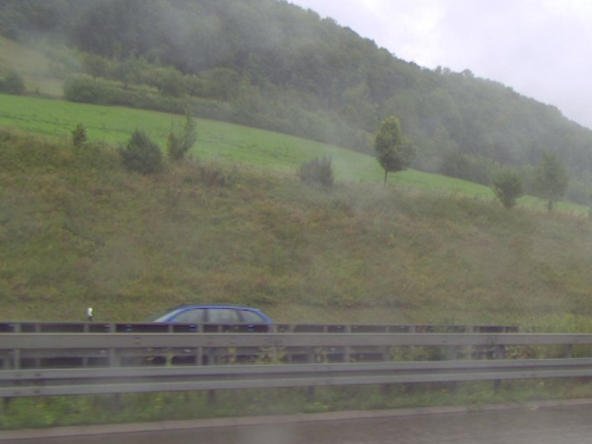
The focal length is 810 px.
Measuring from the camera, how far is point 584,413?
45.9 feet

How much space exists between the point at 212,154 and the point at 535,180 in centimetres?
2621

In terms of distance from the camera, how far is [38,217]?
37591mm

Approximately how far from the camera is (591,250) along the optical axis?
55.9m

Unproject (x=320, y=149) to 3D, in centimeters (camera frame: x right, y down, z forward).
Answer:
(167, -450, 5364)

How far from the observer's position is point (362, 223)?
4846 centimetres

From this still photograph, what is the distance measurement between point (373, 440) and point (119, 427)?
386 centimetres

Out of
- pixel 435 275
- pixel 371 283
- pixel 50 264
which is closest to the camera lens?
pixel 50 264

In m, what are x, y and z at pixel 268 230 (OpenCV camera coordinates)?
(-1.45, 0.45, 43.75)

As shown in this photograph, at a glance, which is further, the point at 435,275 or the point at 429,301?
the point at 435,275

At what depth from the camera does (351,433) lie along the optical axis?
1178 centimetres

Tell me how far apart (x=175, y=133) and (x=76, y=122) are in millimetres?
6052

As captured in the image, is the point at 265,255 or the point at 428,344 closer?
the point at 428,344

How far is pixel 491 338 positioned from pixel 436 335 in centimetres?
137

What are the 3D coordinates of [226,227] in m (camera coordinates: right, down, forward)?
(-3.57, 0.34, 42.29)

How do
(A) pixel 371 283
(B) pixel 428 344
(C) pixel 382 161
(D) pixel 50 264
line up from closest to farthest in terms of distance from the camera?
(B) pixel 428 344, (D) pixel 50 264, (A) pixel 371 283, (C) pixel 382 161

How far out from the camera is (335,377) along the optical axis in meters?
11.6

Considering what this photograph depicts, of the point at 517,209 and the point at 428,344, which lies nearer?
the point at 428,344

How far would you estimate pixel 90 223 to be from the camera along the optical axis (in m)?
38.8

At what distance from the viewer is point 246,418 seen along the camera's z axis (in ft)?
35.7

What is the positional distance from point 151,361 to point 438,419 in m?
4.75

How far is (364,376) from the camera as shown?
470 inches

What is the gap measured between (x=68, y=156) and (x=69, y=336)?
3660cm
